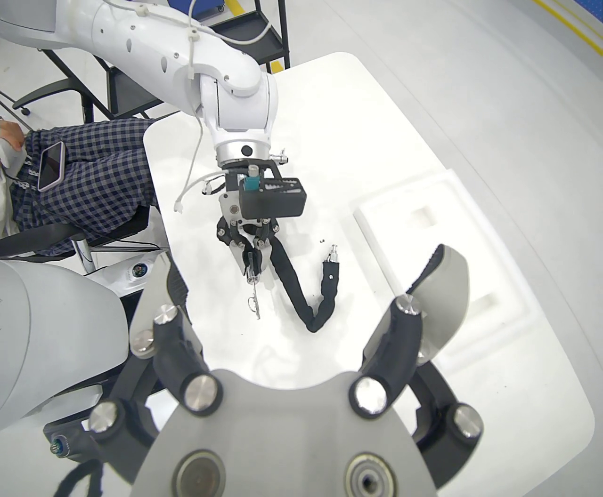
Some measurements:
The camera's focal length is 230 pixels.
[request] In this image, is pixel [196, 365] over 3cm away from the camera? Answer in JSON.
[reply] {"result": true}
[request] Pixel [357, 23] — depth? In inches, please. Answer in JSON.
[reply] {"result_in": 58.4}
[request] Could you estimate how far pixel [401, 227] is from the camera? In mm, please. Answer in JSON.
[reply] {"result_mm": 415}
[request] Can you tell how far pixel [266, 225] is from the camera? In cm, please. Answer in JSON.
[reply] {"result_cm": 32.8}
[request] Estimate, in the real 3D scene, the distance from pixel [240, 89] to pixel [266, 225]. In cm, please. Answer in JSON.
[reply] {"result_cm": 17.0}
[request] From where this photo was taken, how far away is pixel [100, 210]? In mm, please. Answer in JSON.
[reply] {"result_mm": 568}
